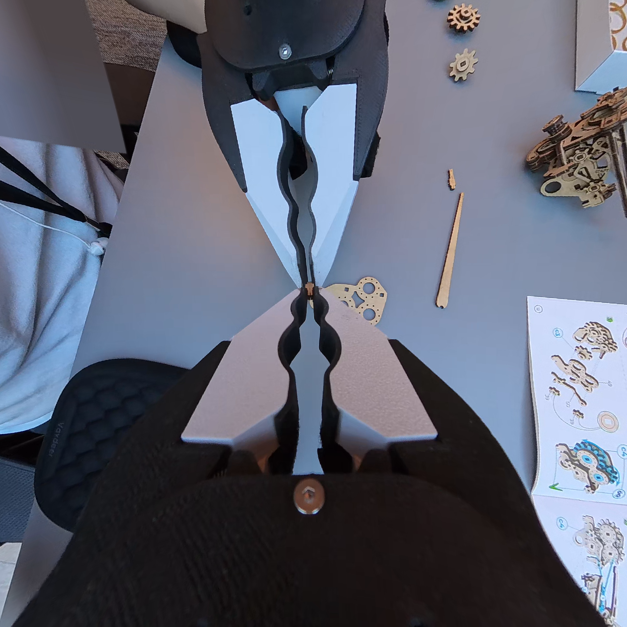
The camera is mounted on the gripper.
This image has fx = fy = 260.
Query: From the camera, how far is the flat perforated plate at (359,298), in centimeters? A rough figure will do.
Result: 22
Query: Is the point at (150,22) nearer to the camera than the half-built model at (583,163), or the other way round?
Result: half-built model at (583,163)
Query: The tapered stick at (449,251) and the half-built model at (583,163): distance, in centimeters? A rough figure will do.
Result: 11
